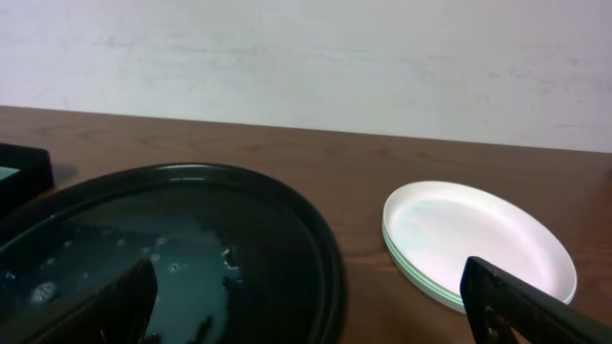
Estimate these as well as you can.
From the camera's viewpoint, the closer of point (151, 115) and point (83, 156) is point (83, 156).
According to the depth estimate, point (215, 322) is 25.6 cm from the camera.
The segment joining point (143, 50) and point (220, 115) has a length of 17.8 cm.
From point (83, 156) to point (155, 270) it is 30.7 cm.
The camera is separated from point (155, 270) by 29.8 cm.
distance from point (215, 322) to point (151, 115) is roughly 51.1 cm
